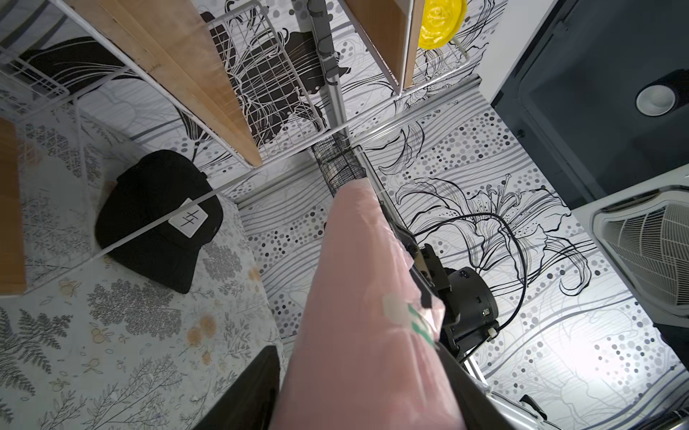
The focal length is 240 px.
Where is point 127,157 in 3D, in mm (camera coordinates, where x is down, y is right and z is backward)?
(-97, -387, -422)

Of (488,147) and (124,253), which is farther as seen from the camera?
(488,147)

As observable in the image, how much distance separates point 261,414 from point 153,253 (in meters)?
0.391

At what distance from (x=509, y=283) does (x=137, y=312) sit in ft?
2.740

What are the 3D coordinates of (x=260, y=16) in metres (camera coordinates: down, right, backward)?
(-0.325, -0.153, -0.419)

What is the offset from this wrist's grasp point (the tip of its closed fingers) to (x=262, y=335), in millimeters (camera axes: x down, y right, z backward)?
(225, -214, -502)

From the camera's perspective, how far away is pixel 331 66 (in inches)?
20.36

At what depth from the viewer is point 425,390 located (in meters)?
0.066

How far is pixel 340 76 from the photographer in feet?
1.949

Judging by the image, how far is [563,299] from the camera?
674 millimetres

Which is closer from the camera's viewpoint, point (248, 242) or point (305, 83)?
point (305, 83)

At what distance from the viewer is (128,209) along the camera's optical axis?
1.162 feet

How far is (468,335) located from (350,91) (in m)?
0.595

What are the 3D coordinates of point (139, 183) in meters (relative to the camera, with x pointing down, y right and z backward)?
(-0.048, -0.321, -0.371)

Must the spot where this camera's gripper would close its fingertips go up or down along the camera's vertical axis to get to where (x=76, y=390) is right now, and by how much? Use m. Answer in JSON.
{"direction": "down", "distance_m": 0.107}

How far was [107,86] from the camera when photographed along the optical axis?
1.294 feet

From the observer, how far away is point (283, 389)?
0.074 metres

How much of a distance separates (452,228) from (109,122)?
842 millimetres

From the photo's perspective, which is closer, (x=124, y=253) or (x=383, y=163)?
(x=124, y=253)

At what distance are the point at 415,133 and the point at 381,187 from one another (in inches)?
9.14

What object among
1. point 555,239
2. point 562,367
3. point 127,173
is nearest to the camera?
point 127,173

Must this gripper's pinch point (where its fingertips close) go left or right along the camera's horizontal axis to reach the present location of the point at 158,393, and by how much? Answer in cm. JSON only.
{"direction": "left", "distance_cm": 24.0}

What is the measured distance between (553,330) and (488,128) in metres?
0.599

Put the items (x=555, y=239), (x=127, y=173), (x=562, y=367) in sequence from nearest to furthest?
(x=127, y=173)
(x=562, y=367)
(x=555, y=239)

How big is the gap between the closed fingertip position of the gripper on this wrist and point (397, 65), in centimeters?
21.3

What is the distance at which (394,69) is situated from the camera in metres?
0.220

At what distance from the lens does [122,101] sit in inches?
16.61
